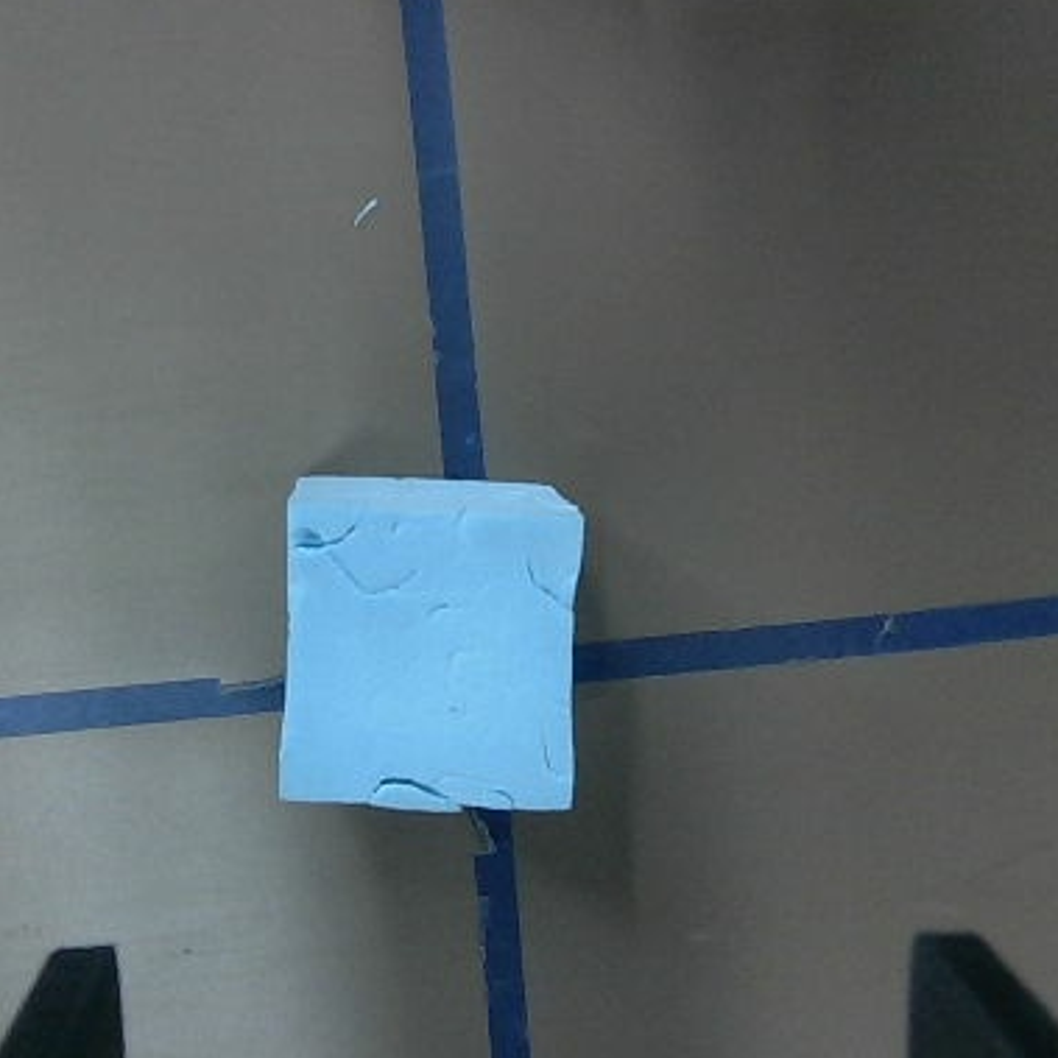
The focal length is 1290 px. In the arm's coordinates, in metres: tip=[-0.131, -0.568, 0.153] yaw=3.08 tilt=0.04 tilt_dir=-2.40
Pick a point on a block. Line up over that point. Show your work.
Block: at (428, 584)
Spot straight below the gripper: (459, 752)
Gap right in the picture: about -0.005 m
Gap up in the picture: about 0.035 m
Picture right, in the arm's axes = (cos(yaw), sin(yaw)) = (cos(3.08), sin(3.08)) = (-0.998, 0.062)
Picture up, in the arm's axes = (-sin(yaw), cos(yaw)) = (-0.062, -0.998)
Move = gap right * picture right + gap up * picture up = -0.005 * (-0.998, 0.062) + 0.035 * (-0.062, -0.998) = (0.003, -0.035) m
Goal = tip + move = (-0.131, -0.568) + (0.003, -0.035) = (-0.128, -0.603) m
Length of the move = sqrt(0.003^2 + (-0.035)^2) = 0.035 m
Lined up already (within 0.02 m)? 0.035 >= 0.02, so no
